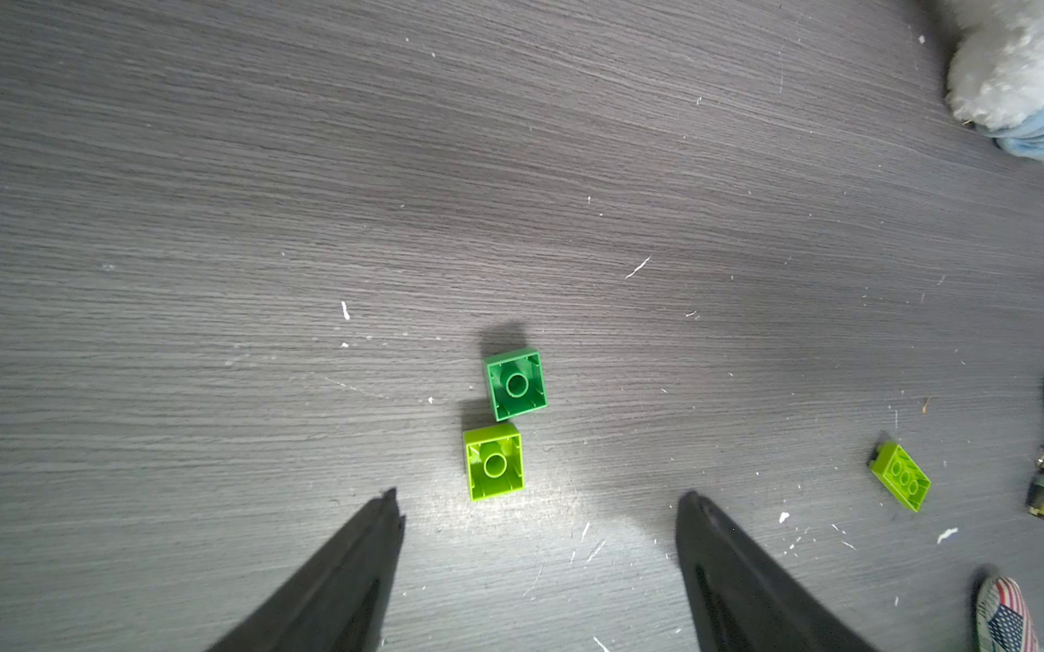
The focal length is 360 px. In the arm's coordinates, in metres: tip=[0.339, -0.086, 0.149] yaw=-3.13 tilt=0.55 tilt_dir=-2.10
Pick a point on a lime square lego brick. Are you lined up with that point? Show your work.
Lime square lego brick: pixel (491, 444)
Where the gripper would land: (464, 401)
Error right in the picture ≈ 0.014 m
Error up in the picture ≈ -0.022 m
Picture right, in the arm's axes = (cos(yaw), sin(yaw)) = (cos(-3.13), sin(-3.13)) = (-1.000, -0.012)
Picture up, in the arm's axes = (-sin(yaw), cos(yaw)) = (0.012, -1.000)
Move = error right · picture right + error up · picture up = 0.014 · (-1.000, -0.012) + (-0.022) · (0.012, -1.000) = (-0.014, 0.022) m
Goal = tip + move = (0.339, -0.086) + (-0.014, 0.022) = (0.325, -0.064) m
Length of the move = √((-0.014)² + 0.022²) = 0.026 m
Lined up (within 0.02 m)? 0.026 ≥ 0.02, so no
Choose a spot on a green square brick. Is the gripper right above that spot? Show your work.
Green square brick: pixel (513, 370)
Where the gripper would land: (464, 401)
Error right in the picture ≈ 0.026 m
Error up in the picture ≈ 0.019 m
Picture right, in the arm's axes = (cos(yaw), sin(yaw)) = (cos(-3.13), sin(-3.13)) = (-1.000, -0.012)
Picture up, in the arm's axes = (-sin(yaw), cos(yaw)) = (0.012, -1.000)
Move = error right · picture right + error up · picture up = 0.026 · (-1.000, -0.012) + 0.019 · (0.012, -1.000) = (-0.026, -0.019) m
Goal = tip + move = (0.339, -0.086) + (-0.026, -0.019) = (0.313, -0.105) m
Length of the move = √((-0.026)² + (-0.019)²) = 0.032 m
Lined up (within 0.02 m)? 0.032 ≥ 0.02, so no
